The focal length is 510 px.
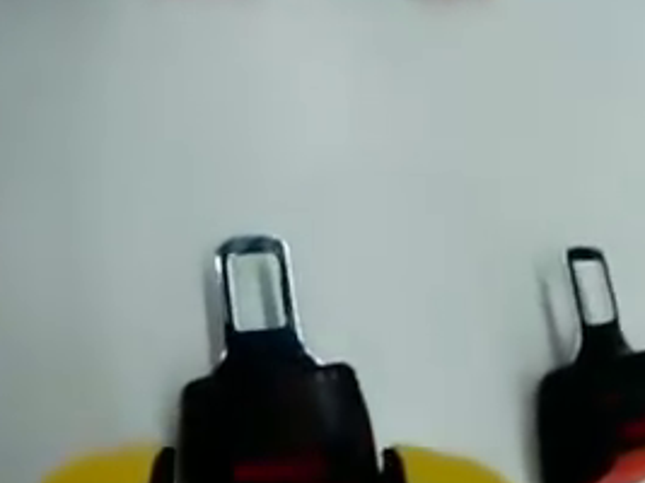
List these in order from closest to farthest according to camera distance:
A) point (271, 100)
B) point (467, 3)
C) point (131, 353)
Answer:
point (131, 353), point (271, 100), point (467, 3)

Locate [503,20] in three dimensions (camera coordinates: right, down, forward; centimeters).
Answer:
(9.8, -11.3, 23.8)

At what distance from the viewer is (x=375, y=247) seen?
0.560 ft

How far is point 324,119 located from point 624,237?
0.138 m

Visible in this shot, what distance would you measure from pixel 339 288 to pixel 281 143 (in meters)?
0.057

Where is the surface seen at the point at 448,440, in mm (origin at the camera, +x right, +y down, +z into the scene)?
(40, 62, 148)

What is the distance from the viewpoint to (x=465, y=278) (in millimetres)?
172

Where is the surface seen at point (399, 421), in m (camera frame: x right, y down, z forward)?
(0.025, 0.054, 0.148)

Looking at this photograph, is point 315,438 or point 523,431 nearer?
point 315,438

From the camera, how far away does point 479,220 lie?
182 millimetres

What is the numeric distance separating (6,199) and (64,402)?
0.247ft

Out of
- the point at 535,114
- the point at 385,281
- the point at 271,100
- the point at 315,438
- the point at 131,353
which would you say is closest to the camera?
the point at 315,438

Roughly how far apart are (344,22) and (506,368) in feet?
0.519

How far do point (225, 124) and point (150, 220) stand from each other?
0.047 meters

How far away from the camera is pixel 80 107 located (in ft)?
0.570

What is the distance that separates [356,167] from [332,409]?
94mm

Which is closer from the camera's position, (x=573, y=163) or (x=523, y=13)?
(x=573, y=163)

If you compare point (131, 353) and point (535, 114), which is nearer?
point (131, 353)

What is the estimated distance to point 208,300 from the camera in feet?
0.502

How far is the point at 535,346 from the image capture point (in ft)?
0.544

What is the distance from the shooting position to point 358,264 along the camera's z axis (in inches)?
6.58

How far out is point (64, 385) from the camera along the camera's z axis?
134mm

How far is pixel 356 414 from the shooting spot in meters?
0.119
